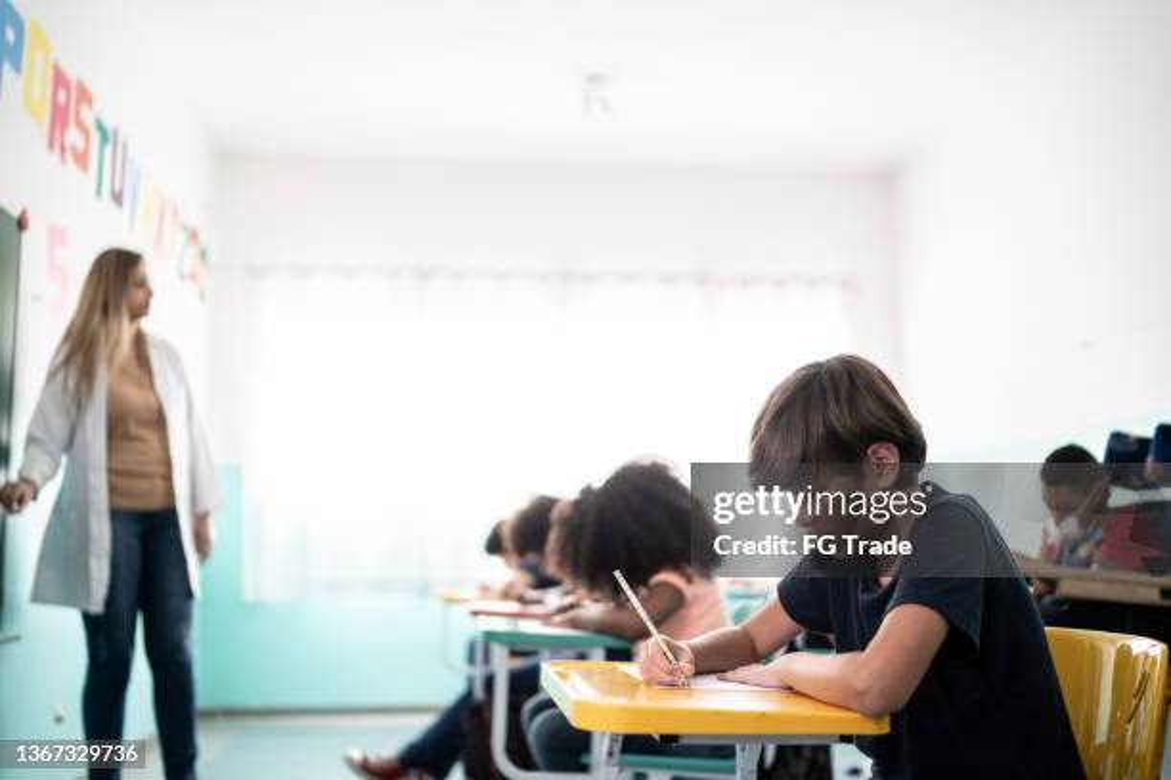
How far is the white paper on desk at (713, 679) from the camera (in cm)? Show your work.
Endpoints: (620, 671), (786, 690)
Real size ≈ 21.0 cm
Apparent size = √((786 - 620)² + (690 - 671)²) = 167 px
Focal length ≈ 1180 px
Depth = focal length · real size / apparent size = 1180 · 21.0 / 167 = 148.4 cm
